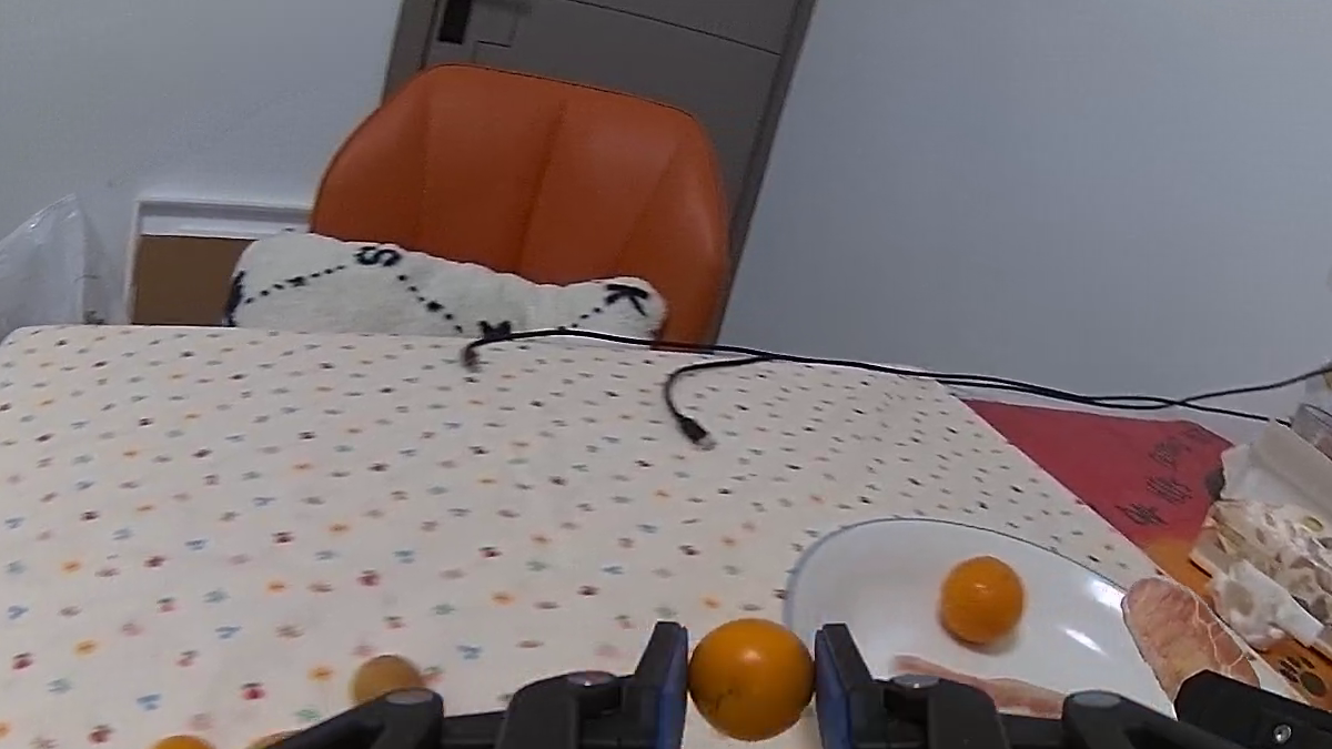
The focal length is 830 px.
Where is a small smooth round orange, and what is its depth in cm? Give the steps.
Location: (748, 670)
Endpoints: (750, 618), (750, 740)
Apparent size = 740 - 618 = 122 px
Physical size ~ 2.2 cm
Depth = focal length * physical size / apparent size = 830 * 2.2 / 122 = 15.0 cm
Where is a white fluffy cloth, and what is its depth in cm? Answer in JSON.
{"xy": [292, 280], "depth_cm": 72.8}
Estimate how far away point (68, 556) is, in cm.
23.1
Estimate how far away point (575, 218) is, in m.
0.905
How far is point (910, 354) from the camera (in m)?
1.426
